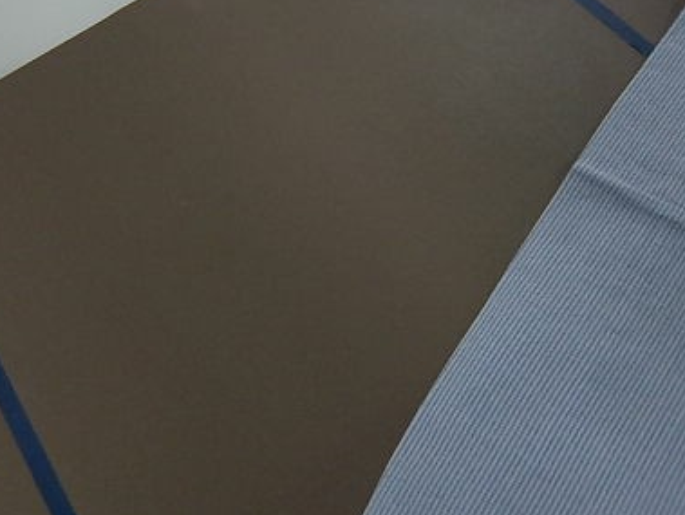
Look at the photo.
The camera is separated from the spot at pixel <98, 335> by 44.5 centimeters.
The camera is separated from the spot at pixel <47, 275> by 46.3 centimeters.
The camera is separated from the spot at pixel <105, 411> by 42.7 centimeters.
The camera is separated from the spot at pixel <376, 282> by 44.4 centimeters.
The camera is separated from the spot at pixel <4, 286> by 46.2 centimeters.
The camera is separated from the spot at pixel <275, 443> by 41.3 centimeters.
